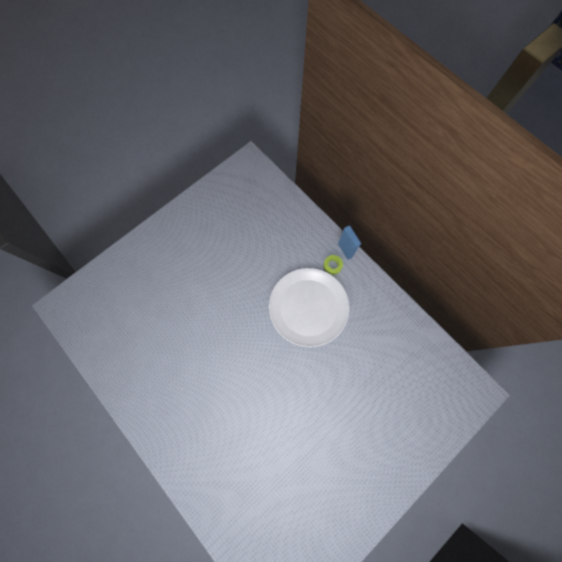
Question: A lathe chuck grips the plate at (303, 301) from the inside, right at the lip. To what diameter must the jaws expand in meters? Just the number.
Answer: 0.237

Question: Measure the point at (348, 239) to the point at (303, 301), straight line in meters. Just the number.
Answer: 0.231

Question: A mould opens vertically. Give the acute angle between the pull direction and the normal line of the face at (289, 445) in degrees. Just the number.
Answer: 0

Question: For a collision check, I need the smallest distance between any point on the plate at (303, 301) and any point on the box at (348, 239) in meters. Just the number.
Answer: 0.080

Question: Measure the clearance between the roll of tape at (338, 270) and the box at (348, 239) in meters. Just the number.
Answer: 0.022

